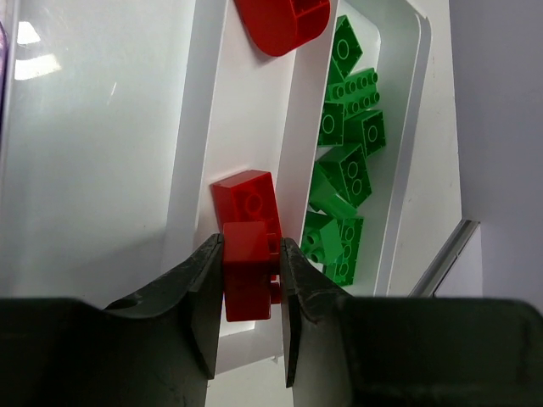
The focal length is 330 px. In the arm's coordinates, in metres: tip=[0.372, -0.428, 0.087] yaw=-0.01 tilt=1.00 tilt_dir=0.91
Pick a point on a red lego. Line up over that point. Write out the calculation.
Red lego: pixel (246, 254)
Where the gripper would land: (253, 244)
Error right in the image: about -0.012 m
Error up in the image: about 0.000 m
Image right, in the arm's axes = (cos(yaw), sin(yaw)) = (cos(-0.01), sin(-0.01)) = (1.000, -0.010)
Image up, in the arm's axes = (-sin(yaw), cos(yaw)) = (0.010, 1.000)
Move = error right * image right + error up * image up = -0.012 * (1.000, -0.010) + 0.000 * (0.010, 1.000) = (-0.012, 0.000) m
New position = tip + move = (0.372, -0.428) + (-0.012, 0.000) = (0.360, -0.428) m
Length of the move = sqrt((-0.012)^2 + 0.000^2) = 0.012 m
Already lined up (within 0.02 m)? 0.012 < 0.02, so yes
